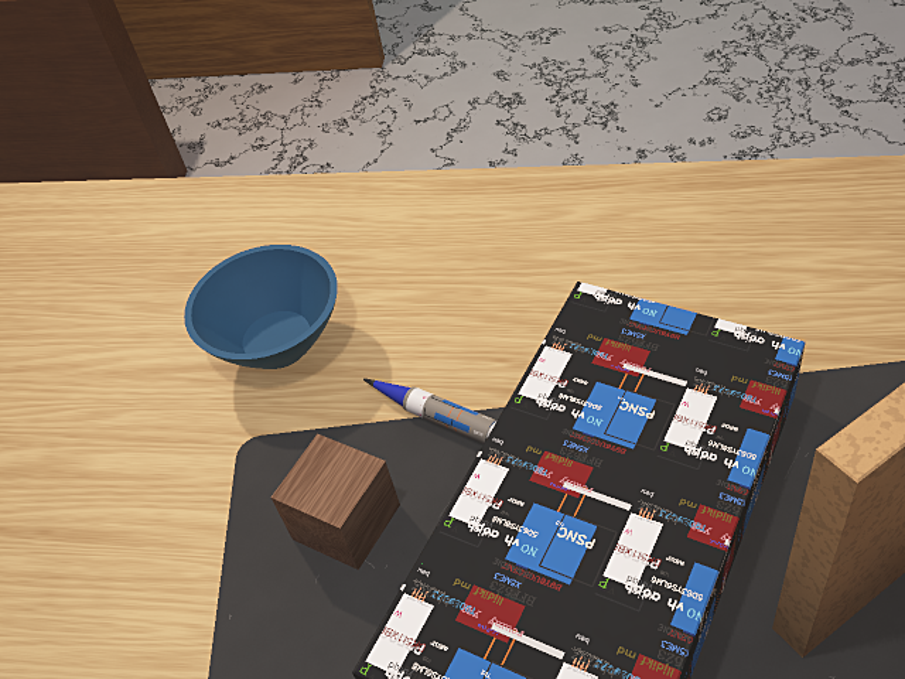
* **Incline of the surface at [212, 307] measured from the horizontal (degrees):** 60
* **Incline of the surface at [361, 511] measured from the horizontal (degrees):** 89
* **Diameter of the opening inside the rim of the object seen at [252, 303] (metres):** 0.083
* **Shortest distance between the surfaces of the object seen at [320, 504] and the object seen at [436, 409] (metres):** 0.050
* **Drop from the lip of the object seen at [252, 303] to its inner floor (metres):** 0.034
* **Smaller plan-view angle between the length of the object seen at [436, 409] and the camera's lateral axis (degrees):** 32
